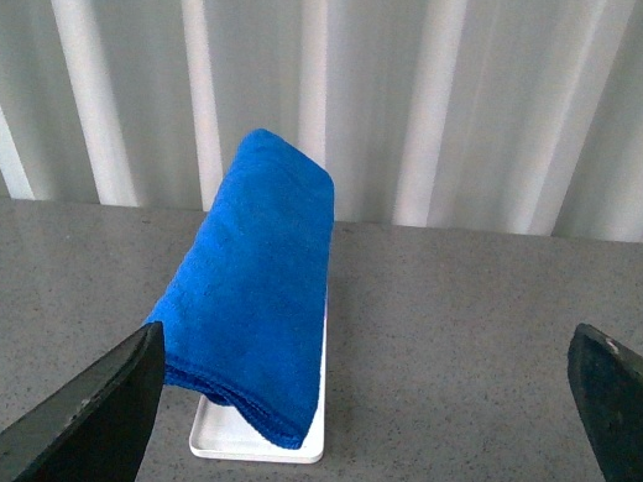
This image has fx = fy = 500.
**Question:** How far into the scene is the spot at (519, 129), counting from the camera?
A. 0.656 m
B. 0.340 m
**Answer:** A

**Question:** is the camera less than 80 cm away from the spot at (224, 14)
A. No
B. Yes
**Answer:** B

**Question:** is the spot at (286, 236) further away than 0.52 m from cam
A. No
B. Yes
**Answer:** A

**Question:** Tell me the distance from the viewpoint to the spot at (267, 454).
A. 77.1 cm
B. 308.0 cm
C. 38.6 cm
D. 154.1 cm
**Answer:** C

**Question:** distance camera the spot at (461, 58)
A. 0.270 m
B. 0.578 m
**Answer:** B

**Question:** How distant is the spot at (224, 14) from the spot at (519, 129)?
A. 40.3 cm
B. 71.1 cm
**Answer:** A

